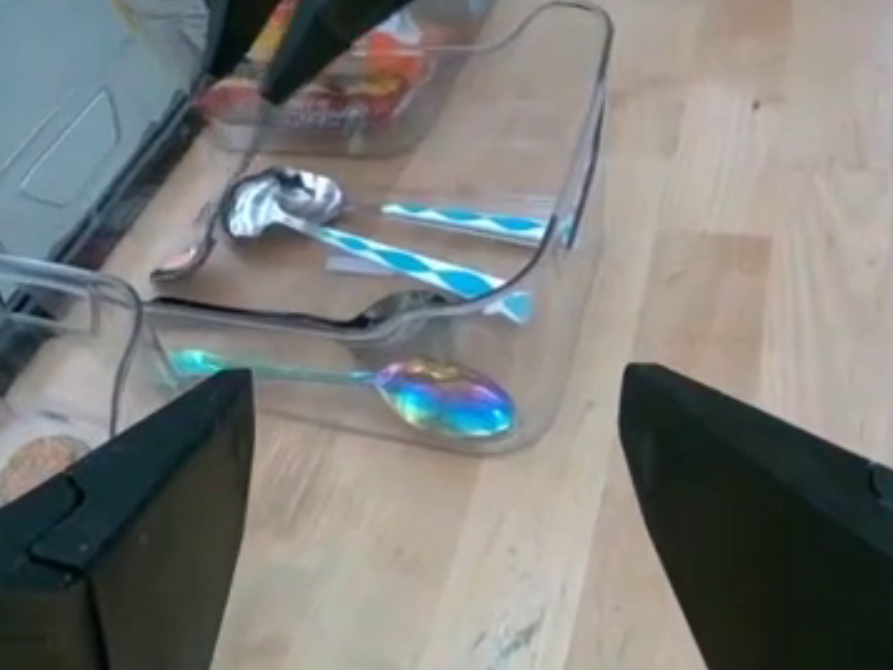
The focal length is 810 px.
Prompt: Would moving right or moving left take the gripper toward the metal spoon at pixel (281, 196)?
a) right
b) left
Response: b

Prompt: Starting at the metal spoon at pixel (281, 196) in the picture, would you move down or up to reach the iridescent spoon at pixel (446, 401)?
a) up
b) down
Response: b

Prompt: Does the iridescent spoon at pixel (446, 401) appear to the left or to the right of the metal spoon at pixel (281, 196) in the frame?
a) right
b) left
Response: a

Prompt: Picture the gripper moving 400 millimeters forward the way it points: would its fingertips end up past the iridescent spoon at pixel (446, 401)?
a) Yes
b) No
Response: a

